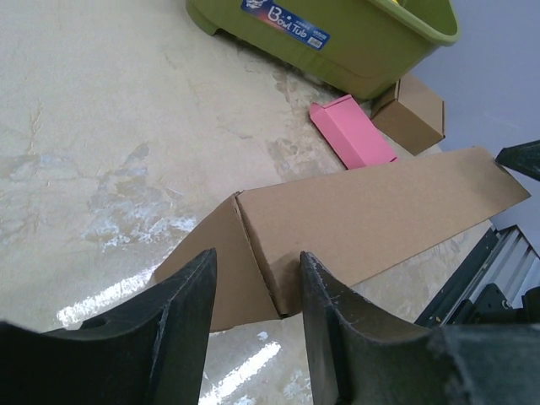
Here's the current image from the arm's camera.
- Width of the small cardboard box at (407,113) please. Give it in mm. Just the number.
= 123
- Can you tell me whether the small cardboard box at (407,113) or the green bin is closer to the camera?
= green bin
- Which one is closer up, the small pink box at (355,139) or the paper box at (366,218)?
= paper box
